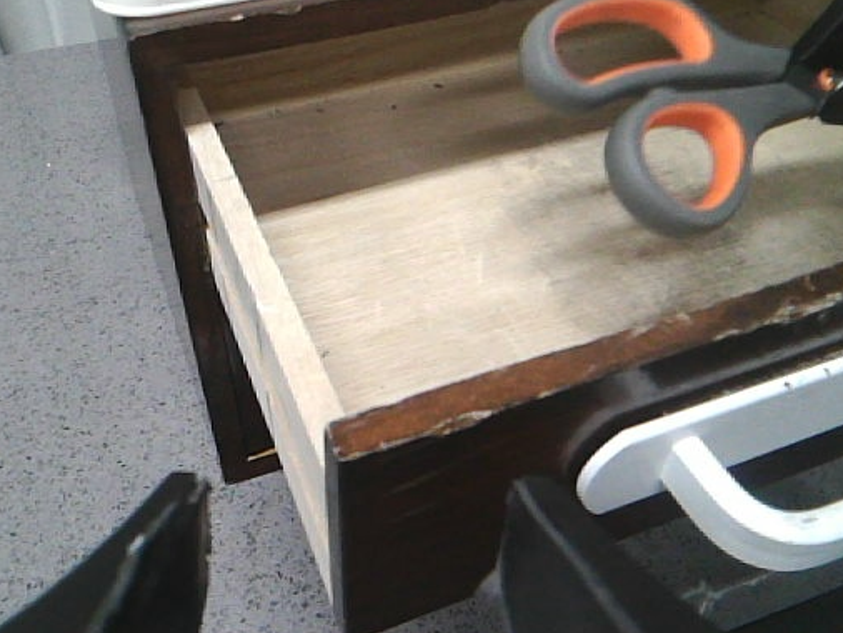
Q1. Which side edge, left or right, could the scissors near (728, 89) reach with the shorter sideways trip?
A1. Right.

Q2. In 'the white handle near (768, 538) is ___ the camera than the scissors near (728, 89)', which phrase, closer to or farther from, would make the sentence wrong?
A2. Farther from.

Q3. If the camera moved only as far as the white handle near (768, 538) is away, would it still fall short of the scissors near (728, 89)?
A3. Yes.

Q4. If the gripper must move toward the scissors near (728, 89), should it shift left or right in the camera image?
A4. Right.

